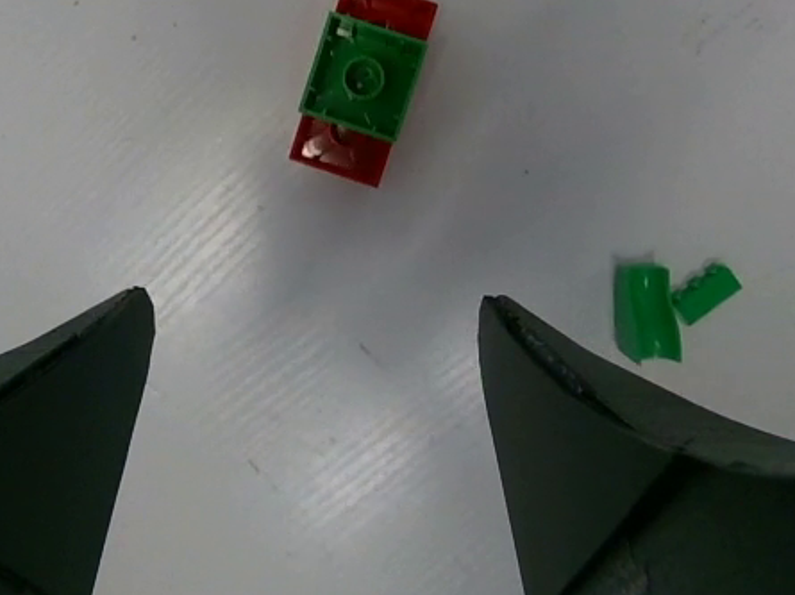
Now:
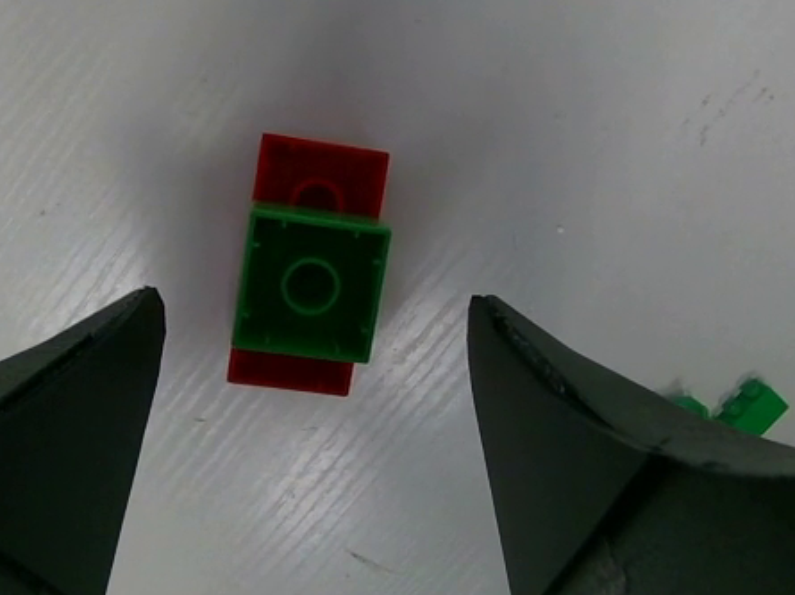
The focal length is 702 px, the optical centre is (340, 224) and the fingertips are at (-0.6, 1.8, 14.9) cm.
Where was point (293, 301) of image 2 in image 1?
[349, 86]
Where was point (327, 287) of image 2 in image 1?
[375, 79]
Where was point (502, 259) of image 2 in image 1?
[516, 122]
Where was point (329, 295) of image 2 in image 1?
[375, 86]
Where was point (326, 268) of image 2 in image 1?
[376, 66]
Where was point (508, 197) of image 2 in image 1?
[528, 70]
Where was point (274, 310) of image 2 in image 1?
[333, 90]
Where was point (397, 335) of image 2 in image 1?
[423, 166]
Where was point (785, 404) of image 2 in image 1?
[739, 285]
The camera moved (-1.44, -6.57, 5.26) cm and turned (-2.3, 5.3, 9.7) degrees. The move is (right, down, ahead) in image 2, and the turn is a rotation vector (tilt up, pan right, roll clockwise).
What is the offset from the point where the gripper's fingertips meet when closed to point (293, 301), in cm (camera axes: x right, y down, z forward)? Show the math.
Match in image 1: (349, 86)
Lens distortion: small
Without the rotation = (349, 86) rotated by (2.3, -5.3, -9.7) degrees = (258, 62)
Disparity in y = 62 - 301 = -239 px
Pixels from centre = 62 - 224 = -162 px
Depth = (focal length * move down - pixels from centre * move ahead) / disparity = (702 * (-6.57) - (-162) * 5.26) / (-239) = (-4612.14 - (-852.12)) / (-239) = -3760.02 / (-239) = 15.7 cm
Right of the camera = (x - centre x) * depth / focal length = (293 - 340) * 15.7 / 702 = -1.1 cm
Down from the camera = (y - centre y) * depth / focal length = (301 - 224) * 15.7 / 702 = 1.7 cm
From the fingertips = (right, down, depth) - fingertips = (-1.1, 1.7, 15.7) - (-0.6, 1.8, 14.9) = (-0.5, -0.1, 0.8) cm
Would the fingertips close on that exact spot? maybe
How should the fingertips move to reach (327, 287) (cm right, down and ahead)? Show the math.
Match in image 1: (375, 79)
Lens distortion: small
Without the rotation = (375, 79) rotated by (2.3, -5.3, -9.7) degrees = (283, 51)
Disparity in y = 51 - 287 = -236 px
Pixels from centre = 51 - 224 = -173 px
Depth = (focal length * move down - pixels from centre * move ahead) / disparity = (702 * (-6.57) - (-173) * 5.26) / (-236) = (-4612.14 - (-909.98)) / (-236) = -3702.16 / (-236) = 15.7 cm
Right of the camera = (x - centre x) * depth / focal length = (327 - 340) * 15.7 / 702 = -0.3 cm
Down from the camera = (y - centre y) * depth / focal length = (287 - 224) * 15.7 / 702 = 1.4 cm
From the fingertips = (right, down, depth) - fingertips = (-0.3, 1.4, 15.7) - (-0.6, 1.8, 14.9) = (0.3, -0.4, 0.8) cm
Would the fingertips close on that exact spot? maybe
